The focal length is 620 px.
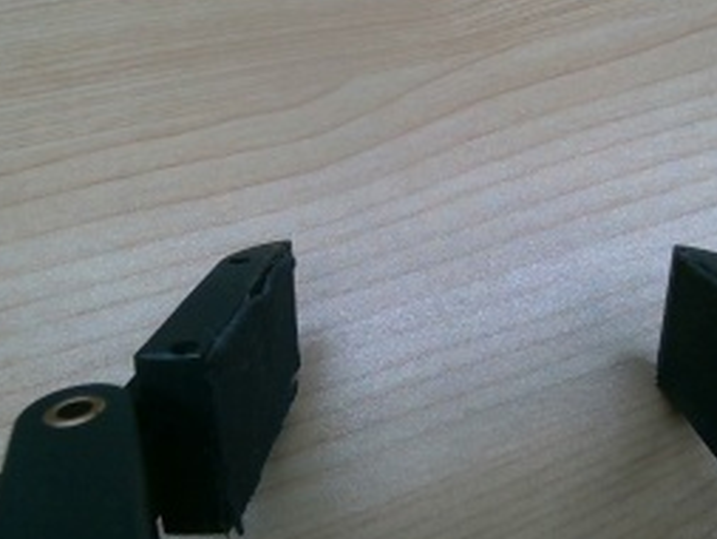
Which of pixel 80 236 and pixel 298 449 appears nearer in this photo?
pixel 298 449

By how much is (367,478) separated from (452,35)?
103 millimetres

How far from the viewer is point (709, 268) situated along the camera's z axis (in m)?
0.08

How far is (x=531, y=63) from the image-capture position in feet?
0.46

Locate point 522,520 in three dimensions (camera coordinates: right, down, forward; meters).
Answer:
(0.025, 0.039, 0.094)

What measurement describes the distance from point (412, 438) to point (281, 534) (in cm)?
2.5

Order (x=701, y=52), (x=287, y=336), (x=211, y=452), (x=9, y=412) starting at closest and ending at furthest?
(x=211, y=452) → (x=287, y=336) → (x=9, y=412) → (x=701, y=52)

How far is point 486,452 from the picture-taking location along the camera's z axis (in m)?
0.10

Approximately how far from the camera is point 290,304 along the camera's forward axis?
0.300 ft

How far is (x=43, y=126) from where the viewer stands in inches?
5.55

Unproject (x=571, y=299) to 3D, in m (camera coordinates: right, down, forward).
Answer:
(0.039, 0.005, 0.110)

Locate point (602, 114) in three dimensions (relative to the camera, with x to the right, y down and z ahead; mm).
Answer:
(54, -34, 130)

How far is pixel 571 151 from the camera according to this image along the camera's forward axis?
126mm

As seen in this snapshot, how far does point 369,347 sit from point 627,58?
0.09m

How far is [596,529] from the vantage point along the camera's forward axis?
0.09 meters

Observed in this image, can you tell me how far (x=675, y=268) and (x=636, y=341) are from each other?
27mm

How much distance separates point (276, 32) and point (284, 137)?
1.32 inches

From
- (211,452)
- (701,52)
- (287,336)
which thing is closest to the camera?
(211,452)

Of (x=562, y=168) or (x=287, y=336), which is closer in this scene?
(x=287, y=336)

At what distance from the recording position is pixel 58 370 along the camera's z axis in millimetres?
113

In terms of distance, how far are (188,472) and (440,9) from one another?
0.12 m

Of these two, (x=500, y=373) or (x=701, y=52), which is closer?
(x=500, y=373)

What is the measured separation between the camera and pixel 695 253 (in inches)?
3.16
